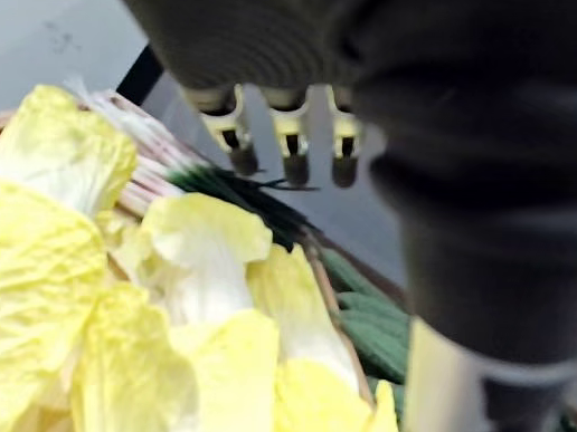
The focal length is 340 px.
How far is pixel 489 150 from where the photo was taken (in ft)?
0.234

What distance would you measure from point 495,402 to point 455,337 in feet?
0.073

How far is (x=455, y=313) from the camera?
0.080m

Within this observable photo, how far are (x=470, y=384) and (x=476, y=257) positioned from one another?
3.9 cm

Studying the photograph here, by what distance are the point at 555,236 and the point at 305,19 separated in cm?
6.7

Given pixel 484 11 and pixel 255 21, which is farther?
pixel 255 21

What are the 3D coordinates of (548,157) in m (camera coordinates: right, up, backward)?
(0.047, 0.011, -0.061)

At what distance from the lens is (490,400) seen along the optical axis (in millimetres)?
85

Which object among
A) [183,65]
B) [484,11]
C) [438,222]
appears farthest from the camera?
[183,65]

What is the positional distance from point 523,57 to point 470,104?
0.59 inches

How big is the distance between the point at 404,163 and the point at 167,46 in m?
0.076

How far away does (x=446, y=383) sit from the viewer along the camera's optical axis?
8.8 centimetres

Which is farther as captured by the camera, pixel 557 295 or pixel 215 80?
pixel 215 80

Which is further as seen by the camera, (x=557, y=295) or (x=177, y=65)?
(x=177, y=65)

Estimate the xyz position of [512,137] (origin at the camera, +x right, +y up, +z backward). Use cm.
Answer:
(4.5, 1.5, -6.7)

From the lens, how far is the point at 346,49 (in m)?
0.074

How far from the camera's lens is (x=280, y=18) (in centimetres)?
7.9

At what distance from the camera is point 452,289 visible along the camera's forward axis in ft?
0.255

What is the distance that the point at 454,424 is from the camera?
3.56 inches

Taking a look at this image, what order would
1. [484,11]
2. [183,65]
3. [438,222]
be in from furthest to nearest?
[183,65], [438,222], [484,11]

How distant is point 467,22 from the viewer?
0.054 meters

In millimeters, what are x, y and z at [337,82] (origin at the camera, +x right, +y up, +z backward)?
(13, 35, -90)

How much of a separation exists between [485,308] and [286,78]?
0.079 metres
